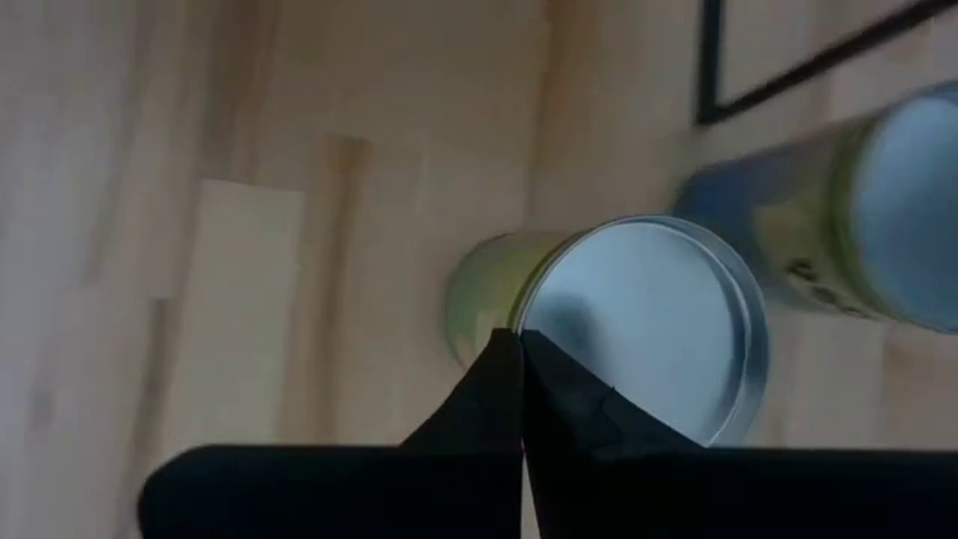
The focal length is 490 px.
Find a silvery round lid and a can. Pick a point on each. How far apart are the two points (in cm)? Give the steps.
Silvery round lid: pixel (906, 174), depth ~ 12.6 cm
Can: pixel (633, 289), depth ~ 12.0 cm
Gap in the image plane ~ 8.0 cm
Depth gap = 12.6 - 12.0 = 0.6 cm
Distance = sqrt(gap in the image plane**2 + depth gap**2) = sqrt(8.0**2 + 0.6**2) = 8.0 cm
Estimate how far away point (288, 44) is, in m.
0.20
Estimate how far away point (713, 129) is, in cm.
22.1
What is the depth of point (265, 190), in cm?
20.0
